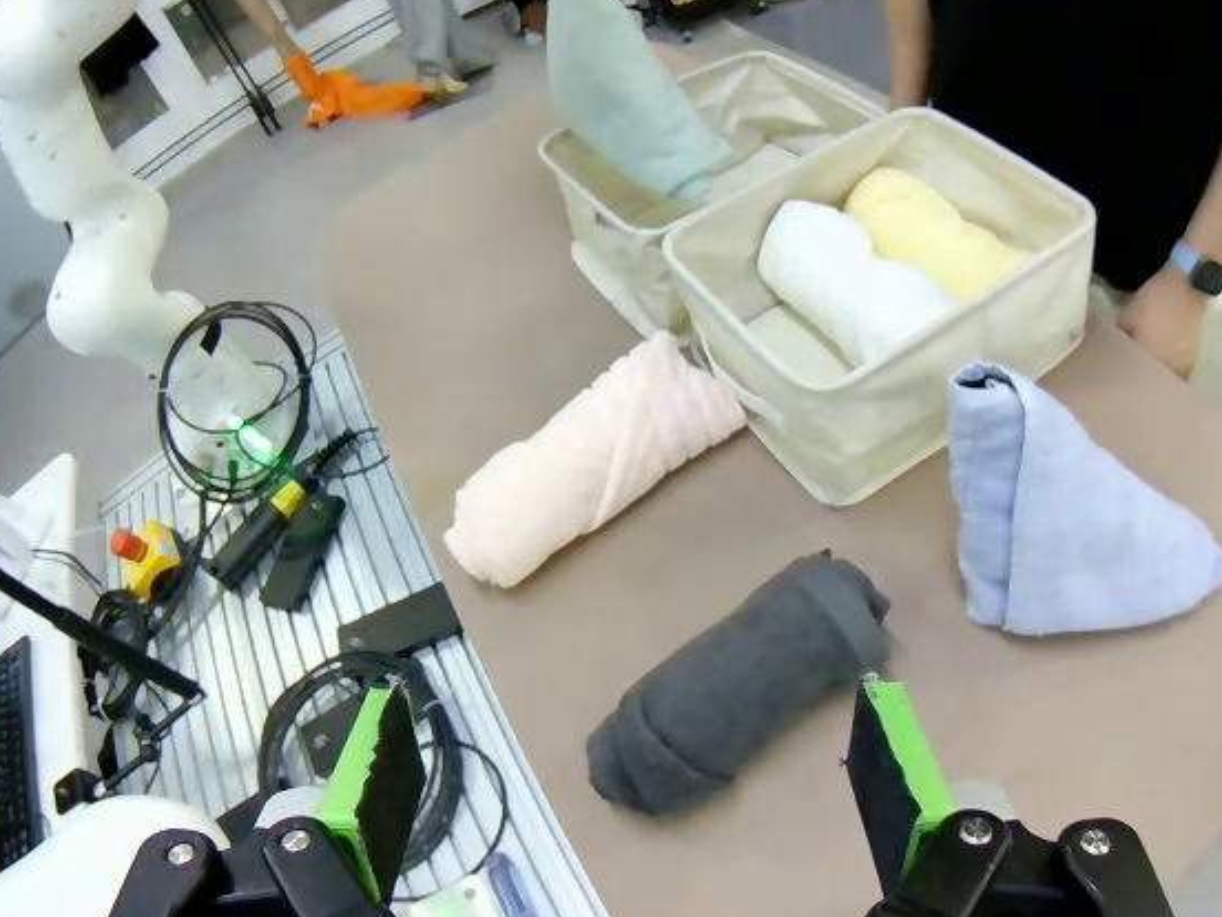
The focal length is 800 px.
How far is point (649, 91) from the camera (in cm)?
60.0
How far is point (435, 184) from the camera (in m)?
1.018
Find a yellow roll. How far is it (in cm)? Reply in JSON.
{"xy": [910, 220], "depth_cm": 61.7}
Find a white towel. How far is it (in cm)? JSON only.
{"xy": [654, 413], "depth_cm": 60.4}
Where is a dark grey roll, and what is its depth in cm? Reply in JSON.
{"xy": [689, 725], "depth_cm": 45.0}
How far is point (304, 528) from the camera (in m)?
0.896
